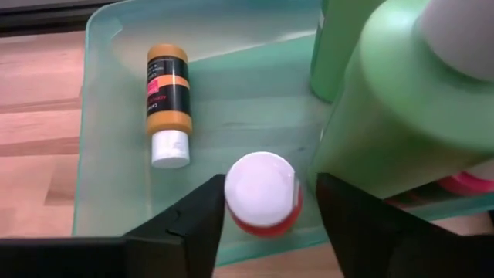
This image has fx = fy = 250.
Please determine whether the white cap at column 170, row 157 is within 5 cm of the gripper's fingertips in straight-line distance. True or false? false
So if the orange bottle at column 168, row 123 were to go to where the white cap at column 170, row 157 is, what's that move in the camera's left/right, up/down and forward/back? 0.2 cm to the right / 2.5 cm down / 0.2 cm back
